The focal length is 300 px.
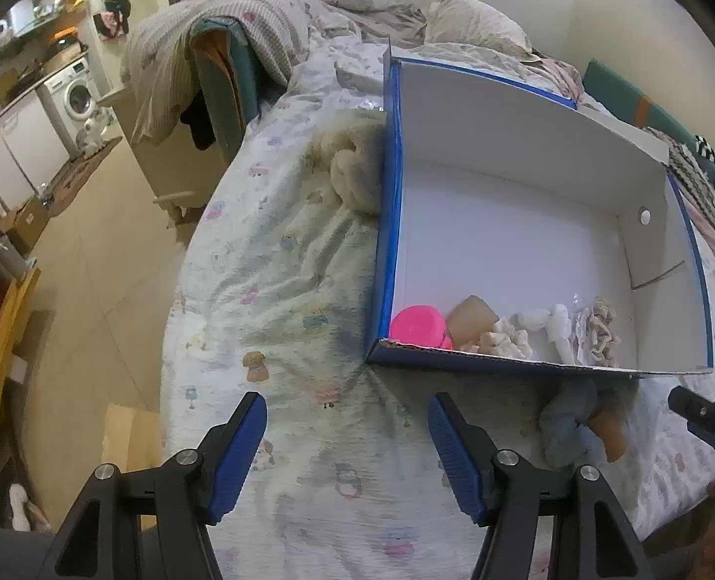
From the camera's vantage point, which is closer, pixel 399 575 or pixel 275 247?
pixel 399 575

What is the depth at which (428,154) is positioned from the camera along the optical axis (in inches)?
11.71

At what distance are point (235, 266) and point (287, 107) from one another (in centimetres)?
31.0

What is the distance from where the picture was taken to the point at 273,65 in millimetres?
414

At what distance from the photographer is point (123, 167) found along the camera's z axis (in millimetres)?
1225

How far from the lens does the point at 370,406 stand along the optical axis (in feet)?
0.690

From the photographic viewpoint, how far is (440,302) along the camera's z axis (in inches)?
10.11

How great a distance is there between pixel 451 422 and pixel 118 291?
1.131m

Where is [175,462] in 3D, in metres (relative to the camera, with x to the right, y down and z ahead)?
(-0.050, 0.046, 0.062)

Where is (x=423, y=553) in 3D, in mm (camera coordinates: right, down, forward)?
(48, 181, 149)

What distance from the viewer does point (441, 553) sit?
5.84 inches

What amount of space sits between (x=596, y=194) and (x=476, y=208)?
0.584ft

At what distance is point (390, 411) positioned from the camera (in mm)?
211

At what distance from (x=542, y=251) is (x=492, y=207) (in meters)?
0.071

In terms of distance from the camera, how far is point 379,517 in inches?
6.56

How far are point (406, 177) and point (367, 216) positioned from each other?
0.060 metres

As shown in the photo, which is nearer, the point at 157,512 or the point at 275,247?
the point at 157,512

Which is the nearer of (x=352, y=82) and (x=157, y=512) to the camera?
(x=157, y=512)

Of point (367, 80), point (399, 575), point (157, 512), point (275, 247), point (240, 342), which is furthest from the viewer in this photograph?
point (367, 80)

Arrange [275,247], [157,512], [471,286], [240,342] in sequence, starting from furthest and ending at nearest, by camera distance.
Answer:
[275,247]
[471,286]
[240,342]
[157,512]

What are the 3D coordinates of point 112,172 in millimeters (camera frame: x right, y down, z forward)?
(-1373, -714, 1223)

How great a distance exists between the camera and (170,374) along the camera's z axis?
21.5 cm

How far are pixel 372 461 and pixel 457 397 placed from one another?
0.083 metres
